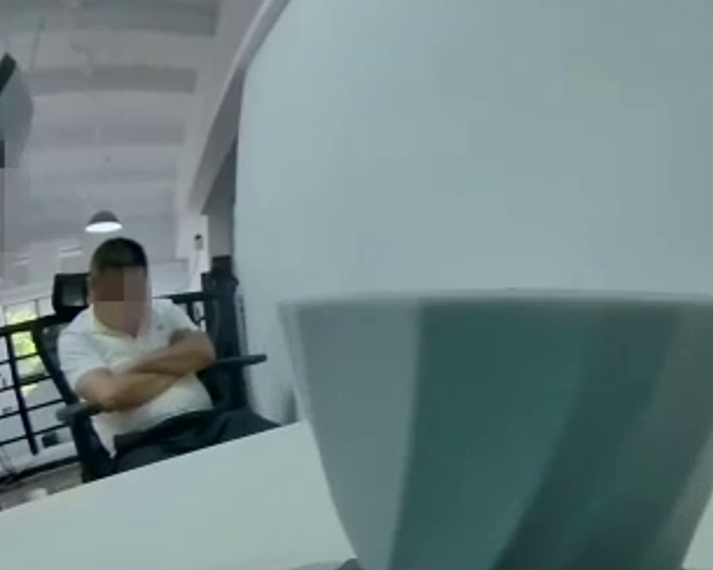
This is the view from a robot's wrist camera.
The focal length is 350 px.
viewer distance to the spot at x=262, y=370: 1.712 m.
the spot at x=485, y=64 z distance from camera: 0.477 m.
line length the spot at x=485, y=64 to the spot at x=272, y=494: 0.580 m.
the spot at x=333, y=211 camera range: 0.905 m.
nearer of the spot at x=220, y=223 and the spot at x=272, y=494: The spot at x=272, y=494.
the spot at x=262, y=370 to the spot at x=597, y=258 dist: 1.609 m.
